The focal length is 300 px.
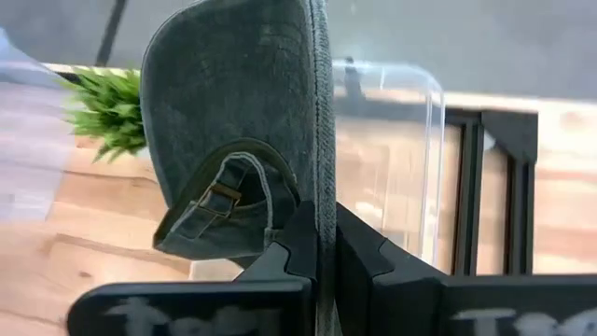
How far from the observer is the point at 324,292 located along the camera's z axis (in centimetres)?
8.3

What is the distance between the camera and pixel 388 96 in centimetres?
40.6

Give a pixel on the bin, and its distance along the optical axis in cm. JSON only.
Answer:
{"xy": [401, 160], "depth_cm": 38.4}

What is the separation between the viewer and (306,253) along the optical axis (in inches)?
2.67

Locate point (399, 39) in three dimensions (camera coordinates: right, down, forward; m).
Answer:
(0.421, -0.517, 1.241)

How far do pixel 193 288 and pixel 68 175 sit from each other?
56.0 cm

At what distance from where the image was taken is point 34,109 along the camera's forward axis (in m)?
0.514

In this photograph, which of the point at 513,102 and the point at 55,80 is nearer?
the point at 513,102

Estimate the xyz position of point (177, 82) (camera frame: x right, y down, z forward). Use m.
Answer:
(-0.063, -0.043, 0.159)

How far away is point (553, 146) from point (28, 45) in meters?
2.360

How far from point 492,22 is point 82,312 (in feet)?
4.983

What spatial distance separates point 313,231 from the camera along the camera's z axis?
0.263ft

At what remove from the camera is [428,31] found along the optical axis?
1.228 meters

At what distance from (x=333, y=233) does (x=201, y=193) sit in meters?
0.087

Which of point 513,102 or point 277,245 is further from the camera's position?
point 513,102

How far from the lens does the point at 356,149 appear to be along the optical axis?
1.304ft

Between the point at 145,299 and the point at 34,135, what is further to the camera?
the point at 34,135

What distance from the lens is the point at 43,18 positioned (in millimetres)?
1726
